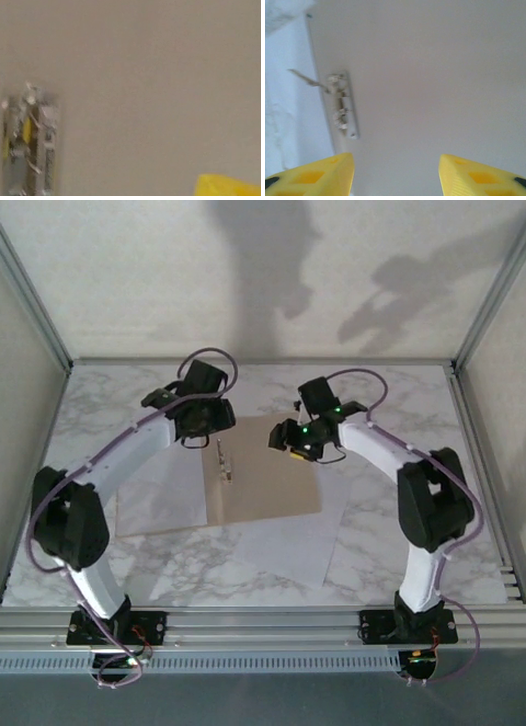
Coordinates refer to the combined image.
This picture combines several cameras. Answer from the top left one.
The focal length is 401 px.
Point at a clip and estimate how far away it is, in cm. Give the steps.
Position in the image: (30, 174)
Opposite edges: (2, 170), (52, 170)
Size in the image = 52 − 2 = 50 px
True size ≈ 3.1 cm
Depth = focal length × true size / size in the image = 401 × 3.1 / 50 = 24.9 cm
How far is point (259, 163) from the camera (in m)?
0.293
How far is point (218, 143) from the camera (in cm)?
28.4
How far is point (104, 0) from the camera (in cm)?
26.3
